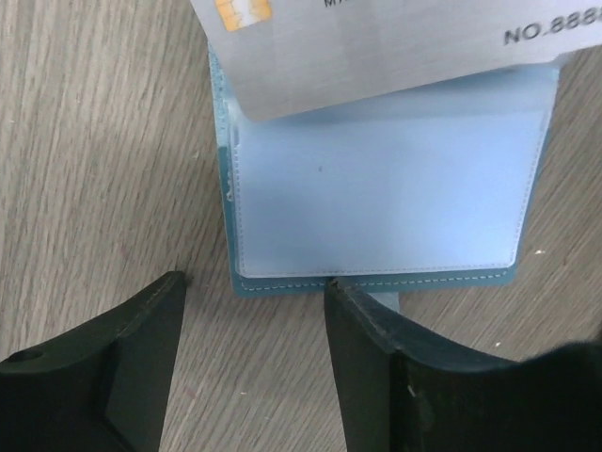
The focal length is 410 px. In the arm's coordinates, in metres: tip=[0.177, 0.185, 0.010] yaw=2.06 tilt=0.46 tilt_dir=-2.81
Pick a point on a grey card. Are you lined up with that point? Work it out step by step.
Grey card: pixel (392, 48)
Spot straight below the gripper: (251, 280)
Offset right in the image ≈ 0.036 m
Offset up in the image ≈ 0.077 m
Image right, in the arm's axes = (cos(yaw), sin(yaw)) = (cos(2.06), sin(2.06)) = (-0.470, 0.883)
Image up, in the arm's axes = (-sin(yaw), cos(yaw)) = (-0.883, -0.470)
Move = offset right × image right + offset up × image up = 0.036 × (-0.470, 0.883) + 0.077 × (-0.883, -0.470) = (-0.085, -0.004) m
Target = tip + move = (0.177, 0.185) + (-0.085, -0.004) = (0.092, 0.181) m
Length of the move = √((-0.085)² + (-0.004)²) = 0.085 m
Lined up (within 0.02 m)? 0.085 ≥ 0.02, so no
